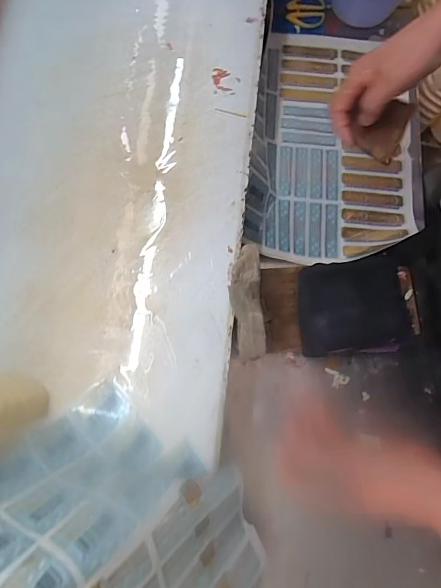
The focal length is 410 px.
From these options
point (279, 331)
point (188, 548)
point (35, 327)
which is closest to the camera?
point (188, 548)

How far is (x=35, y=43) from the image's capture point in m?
0.479

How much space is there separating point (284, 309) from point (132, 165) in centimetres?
27.4

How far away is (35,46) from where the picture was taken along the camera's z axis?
476 mm

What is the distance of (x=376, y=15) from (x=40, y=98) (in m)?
0.546

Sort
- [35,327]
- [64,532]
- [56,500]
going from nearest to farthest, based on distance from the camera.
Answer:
[64,532] → [56,500] → [35,327]

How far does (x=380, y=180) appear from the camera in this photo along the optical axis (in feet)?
2.011

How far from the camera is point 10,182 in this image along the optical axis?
0.467 metres

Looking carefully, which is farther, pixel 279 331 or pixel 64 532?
pixel 279 331

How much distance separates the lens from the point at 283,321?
56.4 cm

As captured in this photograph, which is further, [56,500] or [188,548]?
[188,548]

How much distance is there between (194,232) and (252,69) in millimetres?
227

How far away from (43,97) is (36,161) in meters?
0.084

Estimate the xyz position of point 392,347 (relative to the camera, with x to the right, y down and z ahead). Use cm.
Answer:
(22.1, 6.5, 54.0)

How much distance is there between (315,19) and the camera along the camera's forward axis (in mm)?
644

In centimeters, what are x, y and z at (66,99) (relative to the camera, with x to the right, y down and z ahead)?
(-19.2, -24.4, 47.6)

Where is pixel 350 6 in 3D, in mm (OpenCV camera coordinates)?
(211, -469, 611)

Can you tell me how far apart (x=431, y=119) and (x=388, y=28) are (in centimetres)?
24.8

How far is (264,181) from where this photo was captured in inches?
22.53

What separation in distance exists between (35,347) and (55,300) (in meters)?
0.054

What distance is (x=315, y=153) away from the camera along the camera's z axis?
0.611m

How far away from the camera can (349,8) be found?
0.617 metres

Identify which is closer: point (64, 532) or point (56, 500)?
point (64, 532)
